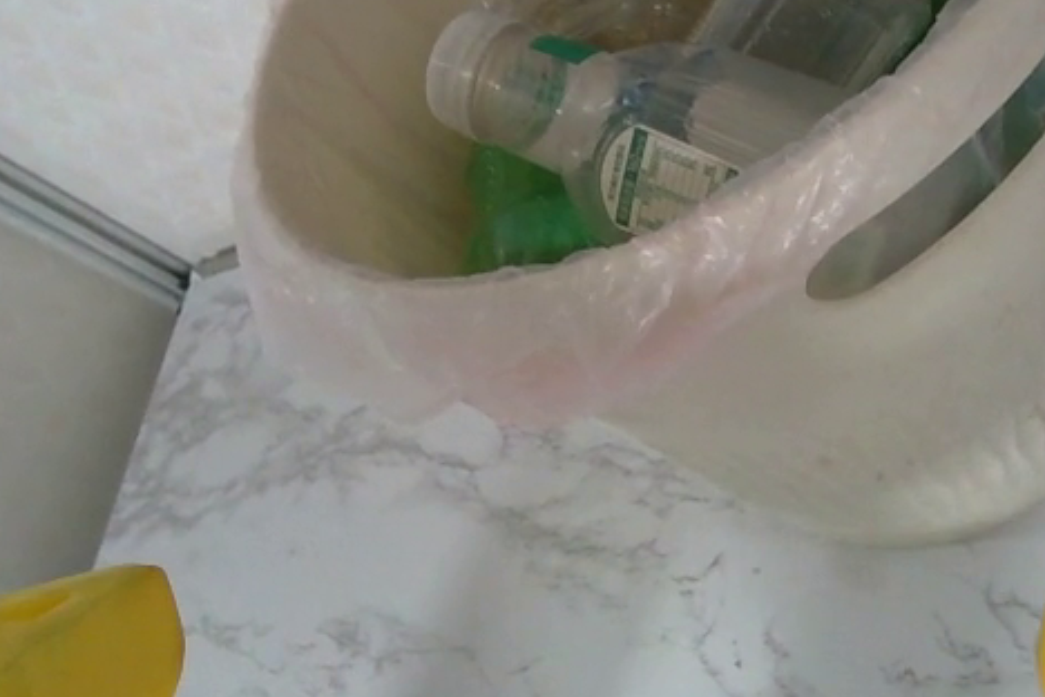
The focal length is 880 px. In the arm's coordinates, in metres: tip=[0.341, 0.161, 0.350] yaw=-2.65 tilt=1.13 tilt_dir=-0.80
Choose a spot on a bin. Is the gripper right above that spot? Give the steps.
Bin: at (963, 407)
Spot straight below the gripper: below the picture
Gap right in the picture: about 0.019 m
Gap up in the picture: about 0.100 m
Picture right, in the arm's axes = (cos(yaw), sin(yaw)) = (cos(-2.65), sin(-2.65)) = (-0.882, -0.472)
Picture up, in the arm's axes = (-sin(yaw), cos(yaw)) = (0.472, -0.882)
Move = gap right * picture right + gap up * picture up = 0.019 * (-0.882, -0.472) + 0.100 * (0.472, -0.882) = (0.030, -0.097) m
New position = tip + move = (0.341, 0.161) + (0.030, -0.097) = (0.371, 0.064) m
Distance to move = sqrt(0.030^2 + (-0.097)^2) = 0.102 m
Lined up (within 0.02 m)? 0.102 >= 0.02, so no
